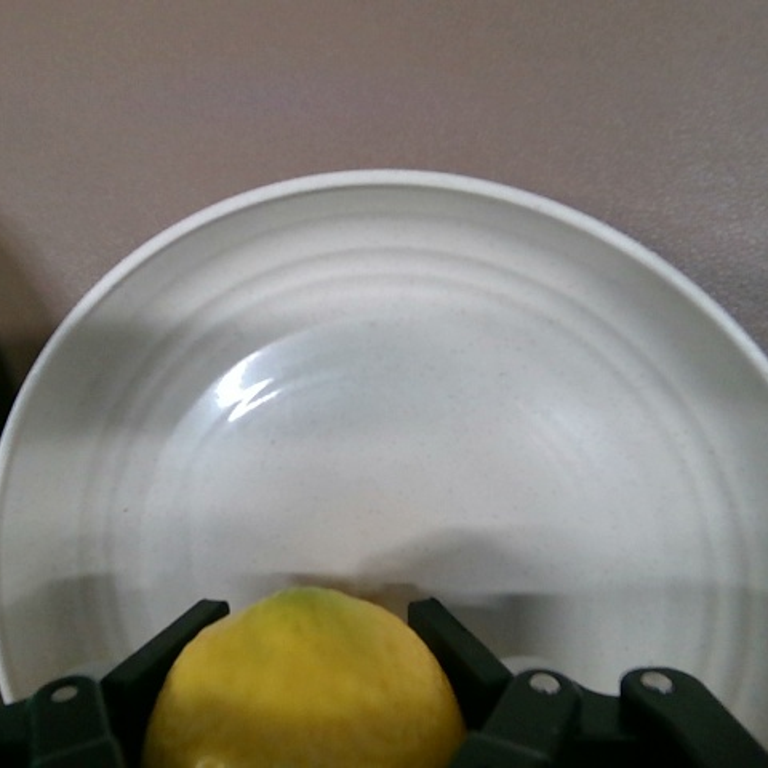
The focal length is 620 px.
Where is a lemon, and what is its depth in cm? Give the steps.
Location: (311, 679)
Edge pixels: (167, 677), (445, 677)
Span in pixels = 445 - 167 = 278 px
Actual span ≈ 5.0 cm
Depth = focal length * actual span / span in pixels = 620 * 5.0 / 278 = 11.2 cm
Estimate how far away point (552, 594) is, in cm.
14.8
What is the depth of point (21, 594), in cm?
16.3
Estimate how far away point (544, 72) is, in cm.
14.2
